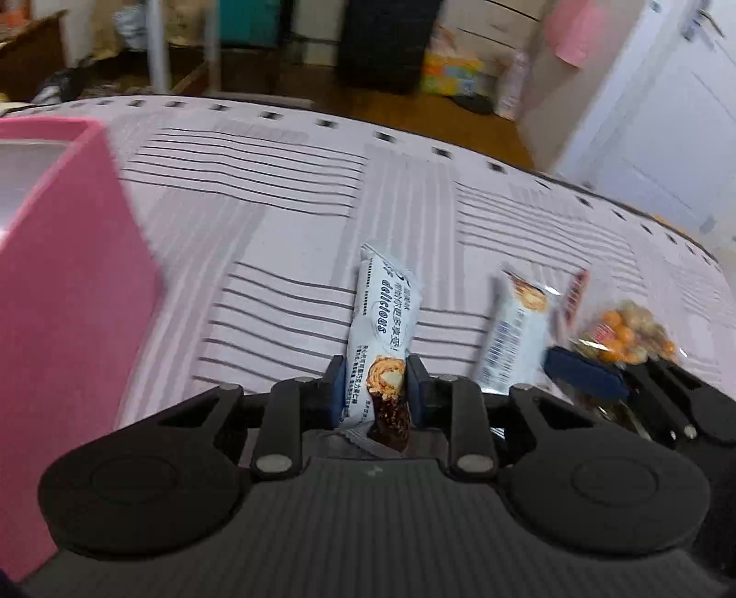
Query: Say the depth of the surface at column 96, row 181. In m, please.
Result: The surface at column 96, row 181 sits about 0.088 m away.
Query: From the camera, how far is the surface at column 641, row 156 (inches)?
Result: 35.8 in, roughly.
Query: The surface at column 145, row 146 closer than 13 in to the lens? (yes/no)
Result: Yes
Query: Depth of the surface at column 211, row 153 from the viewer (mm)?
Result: Roughly 230 mm from the viewpoint.
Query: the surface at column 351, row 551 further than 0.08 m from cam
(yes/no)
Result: No
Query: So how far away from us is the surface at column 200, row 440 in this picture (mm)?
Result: I'd say 62 mm.
